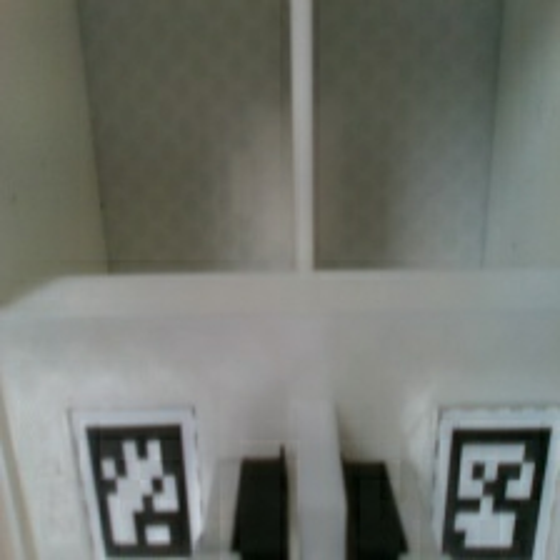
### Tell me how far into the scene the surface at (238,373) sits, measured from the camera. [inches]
2.9

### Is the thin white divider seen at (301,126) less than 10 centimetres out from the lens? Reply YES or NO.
YES

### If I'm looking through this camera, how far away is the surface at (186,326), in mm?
71

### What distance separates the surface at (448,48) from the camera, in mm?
118

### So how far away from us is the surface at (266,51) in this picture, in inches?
4.7

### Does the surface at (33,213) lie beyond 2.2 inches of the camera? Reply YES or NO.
YES

